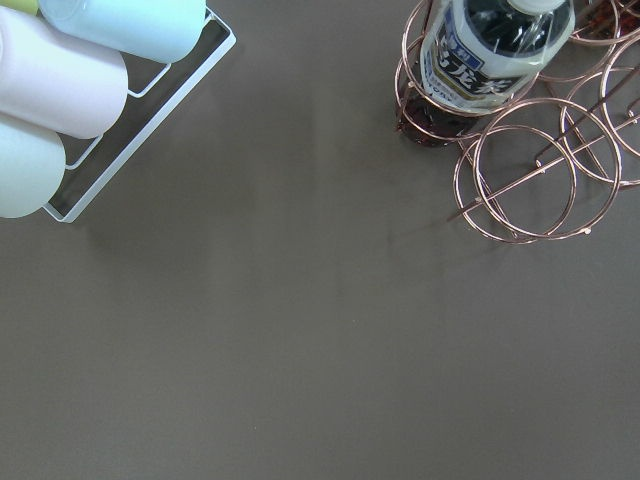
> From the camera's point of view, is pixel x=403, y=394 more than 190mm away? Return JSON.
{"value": true}
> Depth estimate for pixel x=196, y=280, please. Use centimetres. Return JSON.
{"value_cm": 41.3}
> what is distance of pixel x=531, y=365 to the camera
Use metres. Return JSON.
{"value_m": 0.389}
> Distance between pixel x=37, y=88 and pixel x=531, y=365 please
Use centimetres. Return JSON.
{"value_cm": 41.6}
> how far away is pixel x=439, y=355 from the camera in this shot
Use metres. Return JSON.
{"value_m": 0.394}
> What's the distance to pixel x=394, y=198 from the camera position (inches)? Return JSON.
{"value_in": 15.9}
